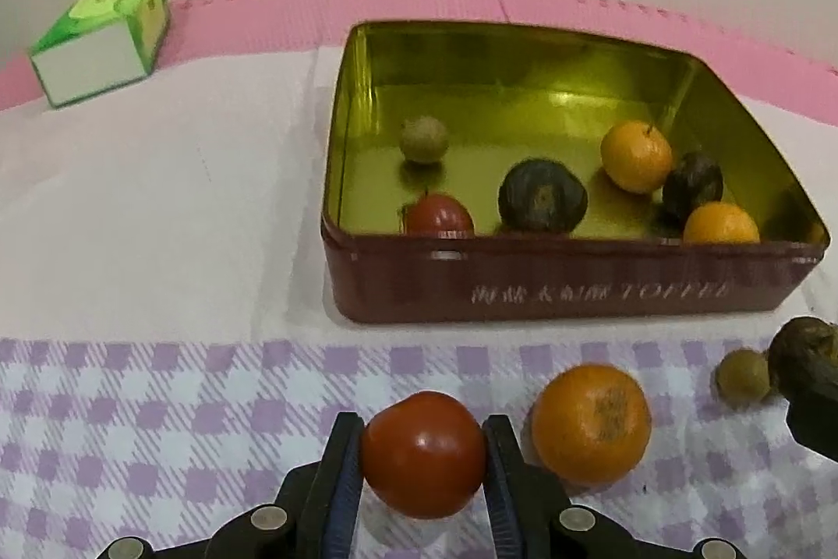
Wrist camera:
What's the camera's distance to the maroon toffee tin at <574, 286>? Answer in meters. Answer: The depth is 0.174 m.
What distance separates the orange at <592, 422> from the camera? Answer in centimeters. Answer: Maybe 13.9 cm.
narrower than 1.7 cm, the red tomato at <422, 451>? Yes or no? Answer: no
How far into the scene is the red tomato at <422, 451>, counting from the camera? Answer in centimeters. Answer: Around 10.2 cm.
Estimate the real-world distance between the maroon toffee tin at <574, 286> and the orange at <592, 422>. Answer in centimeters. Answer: The distance is about 5.6 cm.
